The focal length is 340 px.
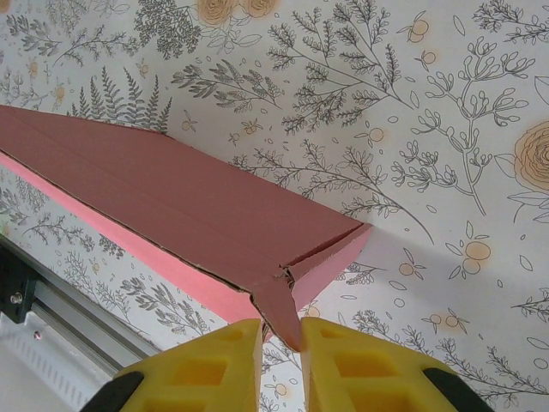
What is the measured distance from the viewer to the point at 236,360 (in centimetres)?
6.8

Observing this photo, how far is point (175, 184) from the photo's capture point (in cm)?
17.3

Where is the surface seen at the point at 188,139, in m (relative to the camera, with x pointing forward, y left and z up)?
(0.287, 0.076, 0.057)

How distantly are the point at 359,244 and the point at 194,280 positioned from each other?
12.4cm

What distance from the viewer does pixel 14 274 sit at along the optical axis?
0.40 m

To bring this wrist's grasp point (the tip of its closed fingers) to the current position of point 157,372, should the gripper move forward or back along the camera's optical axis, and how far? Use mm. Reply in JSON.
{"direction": "back", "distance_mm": 30}

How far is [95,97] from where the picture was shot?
33.6cm

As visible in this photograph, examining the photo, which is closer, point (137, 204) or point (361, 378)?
point (361, 378)

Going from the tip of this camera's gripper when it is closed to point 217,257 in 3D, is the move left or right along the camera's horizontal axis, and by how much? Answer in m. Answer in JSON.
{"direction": "left", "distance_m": 0.021}

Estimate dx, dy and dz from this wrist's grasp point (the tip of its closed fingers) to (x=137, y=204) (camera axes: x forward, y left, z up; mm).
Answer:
(43, 58, 36)

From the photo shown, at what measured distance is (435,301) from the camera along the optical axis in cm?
20.9

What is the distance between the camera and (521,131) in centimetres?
18.7

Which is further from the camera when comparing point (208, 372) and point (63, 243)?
point (63, 243)

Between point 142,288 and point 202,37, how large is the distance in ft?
0.76

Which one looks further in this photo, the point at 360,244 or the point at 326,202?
the point at 326,202

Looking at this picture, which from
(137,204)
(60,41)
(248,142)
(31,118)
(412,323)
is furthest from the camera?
(60,41)

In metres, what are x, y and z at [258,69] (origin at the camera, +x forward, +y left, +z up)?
(0.256, 0.014, 0.104)

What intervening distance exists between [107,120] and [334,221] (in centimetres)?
25.7

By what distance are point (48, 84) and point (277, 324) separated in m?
0.41

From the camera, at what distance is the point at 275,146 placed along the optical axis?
0.25m

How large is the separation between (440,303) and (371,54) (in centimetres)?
16.6

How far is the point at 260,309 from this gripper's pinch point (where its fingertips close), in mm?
9

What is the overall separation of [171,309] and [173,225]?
7.99 inches

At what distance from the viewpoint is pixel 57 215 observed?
0.37 metres

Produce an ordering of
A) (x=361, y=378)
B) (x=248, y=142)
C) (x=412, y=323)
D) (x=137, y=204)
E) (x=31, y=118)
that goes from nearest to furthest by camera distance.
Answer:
1. (x=361, y=378)
2. (x=137, y=204)
3. (x=31, y=118)
4. (x=412, y=323)
5. (x=248, y=142)

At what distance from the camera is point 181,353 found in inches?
2.78

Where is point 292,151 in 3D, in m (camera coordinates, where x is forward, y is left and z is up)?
(0.247, -0.011, 0.040)
